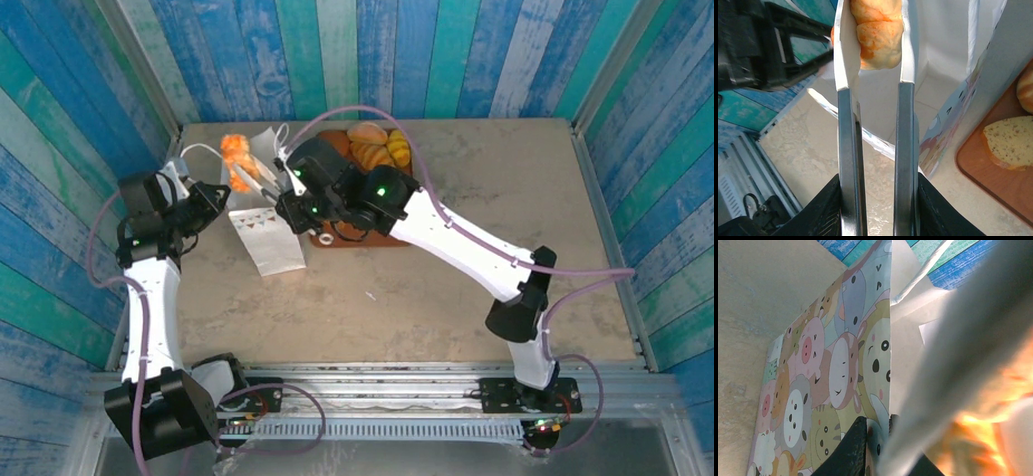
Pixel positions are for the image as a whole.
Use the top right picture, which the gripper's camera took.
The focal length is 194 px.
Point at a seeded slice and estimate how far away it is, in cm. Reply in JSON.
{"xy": [1008, 141], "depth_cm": 32.5}
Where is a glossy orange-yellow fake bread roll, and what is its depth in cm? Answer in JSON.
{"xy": [876, 34], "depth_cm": 11.9}
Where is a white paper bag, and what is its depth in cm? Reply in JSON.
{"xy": [942, 73], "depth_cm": 41.2}
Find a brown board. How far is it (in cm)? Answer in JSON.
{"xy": [993, 172], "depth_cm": 33.6}
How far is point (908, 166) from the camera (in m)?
0.079
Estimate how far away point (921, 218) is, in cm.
7.7
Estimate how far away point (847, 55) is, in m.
0.104
